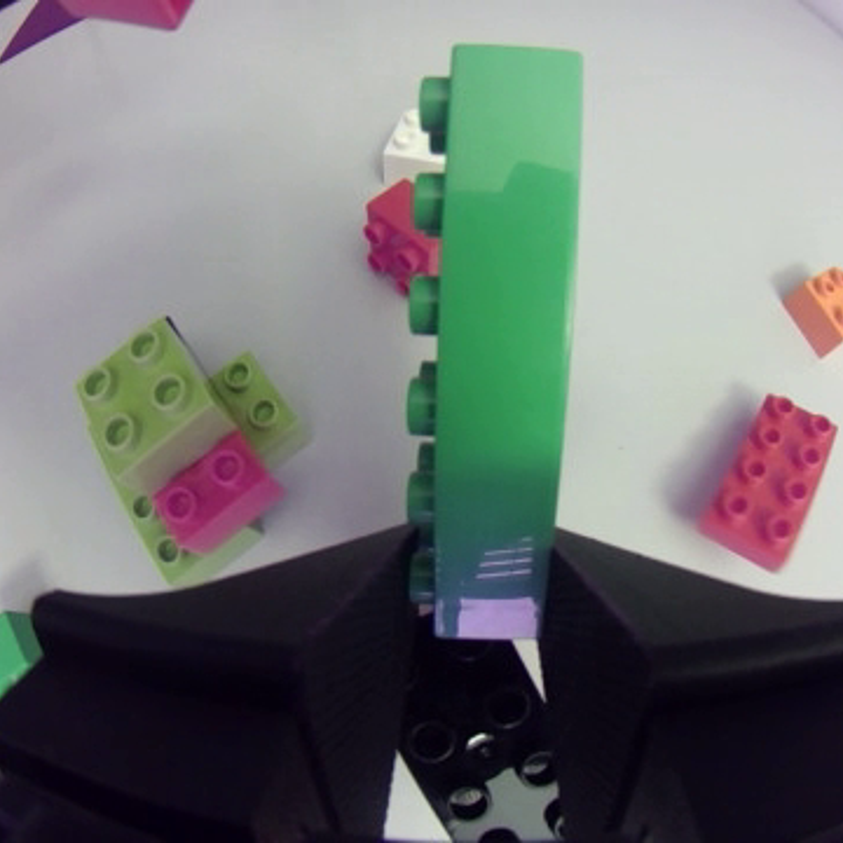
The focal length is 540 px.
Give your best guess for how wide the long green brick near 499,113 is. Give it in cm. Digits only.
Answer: 2.0
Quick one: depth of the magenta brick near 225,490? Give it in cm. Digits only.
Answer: 12.3
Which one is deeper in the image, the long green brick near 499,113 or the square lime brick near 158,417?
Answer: square lime brick
